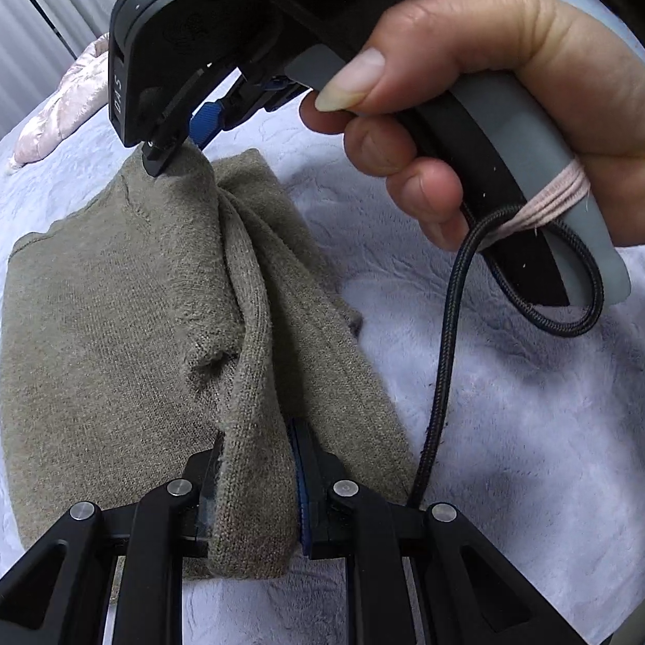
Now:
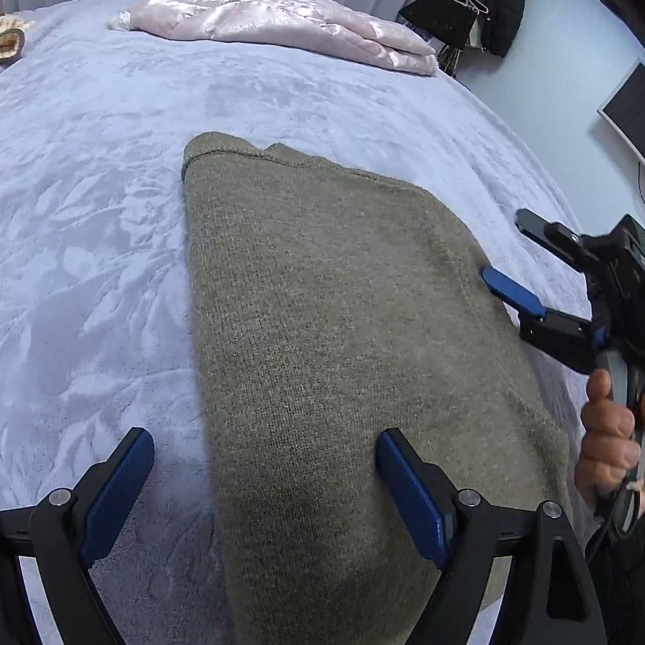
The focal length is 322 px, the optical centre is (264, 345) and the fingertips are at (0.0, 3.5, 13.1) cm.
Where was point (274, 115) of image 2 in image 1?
[81, 183]
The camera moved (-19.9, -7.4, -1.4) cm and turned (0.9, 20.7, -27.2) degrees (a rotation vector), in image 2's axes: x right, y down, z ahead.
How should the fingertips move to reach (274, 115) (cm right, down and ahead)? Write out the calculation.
Match in image 1: (81, 183)
Lens distortion: too large to triangulate
Depth by eye ≈ 23.0 cm
Right of the camera ≈ 0.9 cm
Down from the camera ≈ -20.2 cm
From the fingertips = (right, down, depth) - fingertips = (0.9, -20.2, 23.0) - (0.0, 3.5, 13.1) = (0.9, -23.7, 9.9) cm
Between the fingers? no
